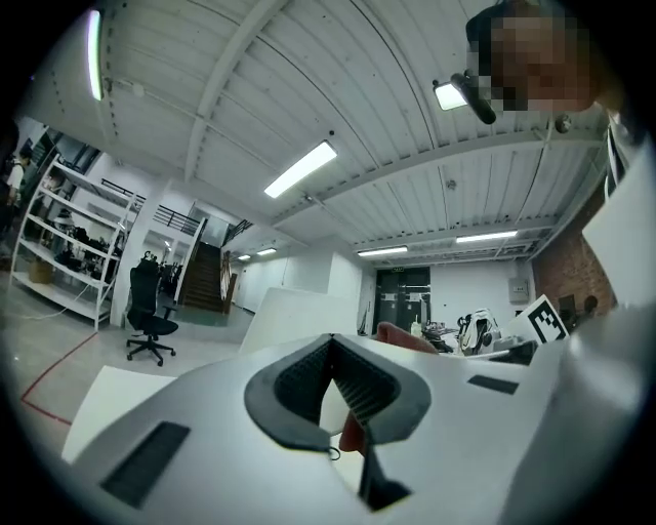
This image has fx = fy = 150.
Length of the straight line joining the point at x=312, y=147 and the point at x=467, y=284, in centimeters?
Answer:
492 centimeters
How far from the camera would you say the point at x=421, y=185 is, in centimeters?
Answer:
196 centimeters
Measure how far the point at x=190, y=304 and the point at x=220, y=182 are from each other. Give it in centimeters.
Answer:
349 centimeters
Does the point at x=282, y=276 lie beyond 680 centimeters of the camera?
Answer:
No
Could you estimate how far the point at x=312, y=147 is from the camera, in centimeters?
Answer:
169 centimeters
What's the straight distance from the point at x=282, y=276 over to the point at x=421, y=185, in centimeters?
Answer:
416 centimeters
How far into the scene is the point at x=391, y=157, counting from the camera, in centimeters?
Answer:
166 centimeters
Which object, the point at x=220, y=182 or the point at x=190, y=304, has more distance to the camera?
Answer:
The point at x=190, y=304
